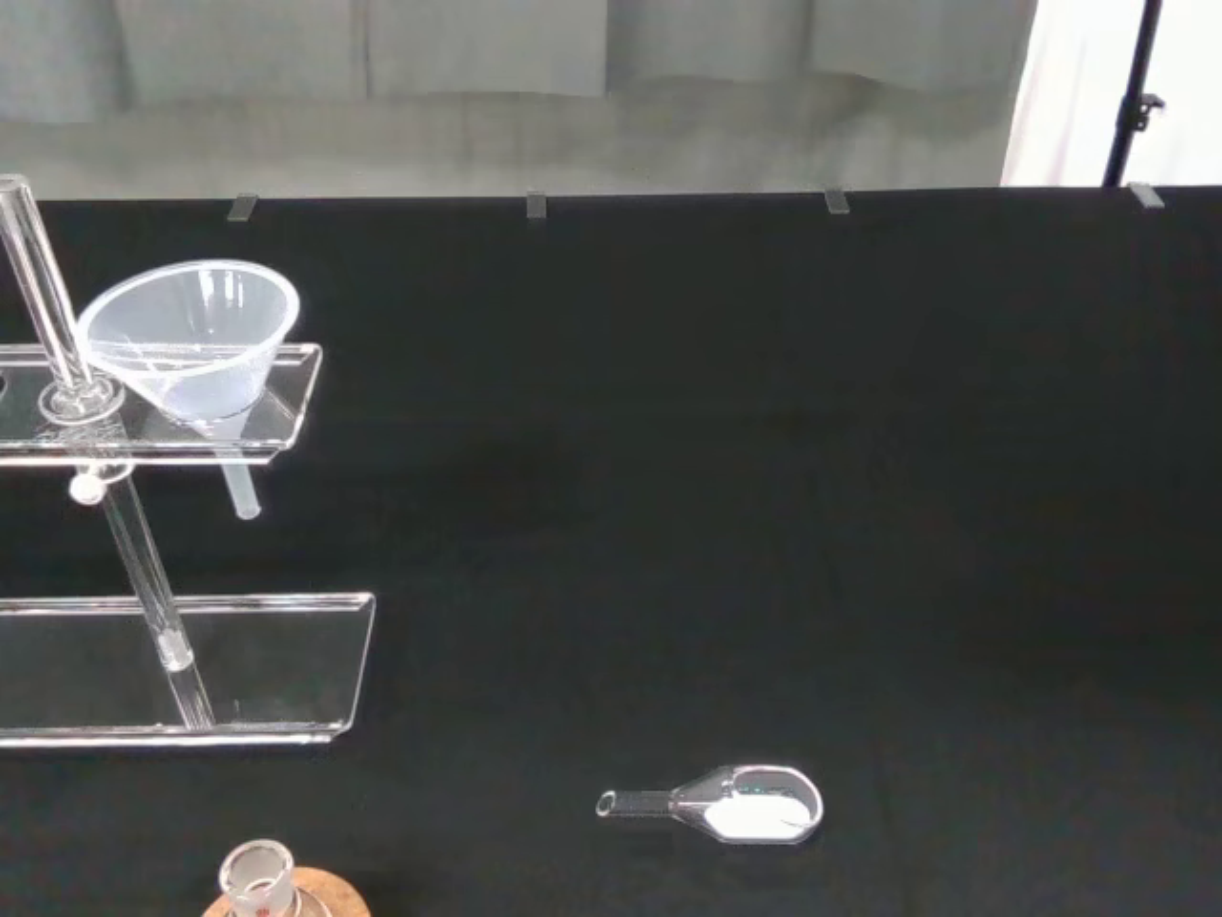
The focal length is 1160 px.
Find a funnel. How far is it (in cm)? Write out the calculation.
Pixel: (193, 341)
Opposite edges: (113, 286), (269, 368)
Span in the image = sqrt((269 - 113)**2 + (368 - 286)**2) = 176 px
Actual span ~ 7.7 cm
Depth = focal length * actual span / span in the image = 1160 * 7.7 / 176 = 50.8 cm
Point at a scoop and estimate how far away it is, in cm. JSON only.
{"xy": [736, 805], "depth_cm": 56.0}
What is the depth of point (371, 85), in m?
1.223
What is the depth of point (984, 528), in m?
0.718
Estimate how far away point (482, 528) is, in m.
0.716
